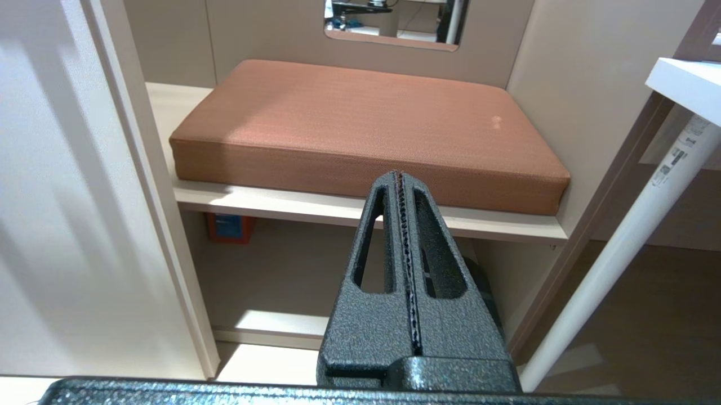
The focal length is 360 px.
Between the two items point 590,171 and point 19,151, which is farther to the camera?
point 590,171

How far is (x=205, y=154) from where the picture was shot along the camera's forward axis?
1.982ft

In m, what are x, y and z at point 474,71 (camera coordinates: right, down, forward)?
(0.292, -0.339, 0.935)

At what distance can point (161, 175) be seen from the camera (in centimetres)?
49.4

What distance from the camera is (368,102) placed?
0.753m

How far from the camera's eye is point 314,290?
910 millimetres

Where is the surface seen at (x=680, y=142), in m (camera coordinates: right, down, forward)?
(0.389, -0.073, 0.437)

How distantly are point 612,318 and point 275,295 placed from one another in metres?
0.920

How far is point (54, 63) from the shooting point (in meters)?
0.376

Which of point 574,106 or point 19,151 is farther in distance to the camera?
point 574,106

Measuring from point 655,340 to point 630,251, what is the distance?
0.654m

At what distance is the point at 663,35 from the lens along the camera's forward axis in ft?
1.472

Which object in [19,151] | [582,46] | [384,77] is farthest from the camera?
[384,77]

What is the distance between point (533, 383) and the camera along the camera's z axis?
74.7 cm

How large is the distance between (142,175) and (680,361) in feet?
4.161

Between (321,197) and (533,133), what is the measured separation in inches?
17.06

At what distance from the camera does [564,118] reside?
65.5 centimetres

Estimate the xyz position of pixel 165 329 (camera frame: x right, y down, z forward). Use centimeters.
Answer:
(-35.4, 23.0, 65.0)

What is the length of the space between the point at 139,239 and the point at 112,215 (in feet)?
0.166

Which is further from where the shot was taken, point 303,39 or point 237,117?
point 303,39

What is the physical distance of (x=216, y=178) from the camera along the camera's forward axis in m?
0.629

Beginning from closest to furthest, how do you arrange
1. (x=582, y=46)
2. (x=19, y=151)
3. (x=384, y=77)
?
1. (x=19, y=151)
2. (x=582, y=46)
3. (x=384, y=77)

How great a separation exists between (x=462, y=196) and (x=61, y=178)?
22.99 inches
